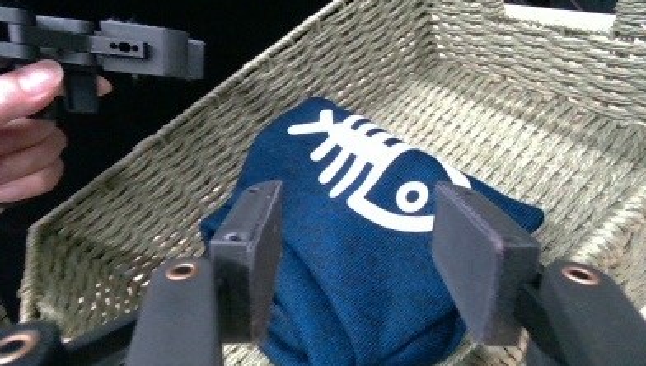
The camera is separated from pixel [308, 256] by 9 inches.
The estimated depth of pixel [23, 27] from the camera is 6 inches.
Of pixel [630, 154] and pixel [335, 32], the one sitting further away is pixel [335, 32].
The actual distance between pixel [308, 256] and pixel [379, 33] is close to 9 inches.
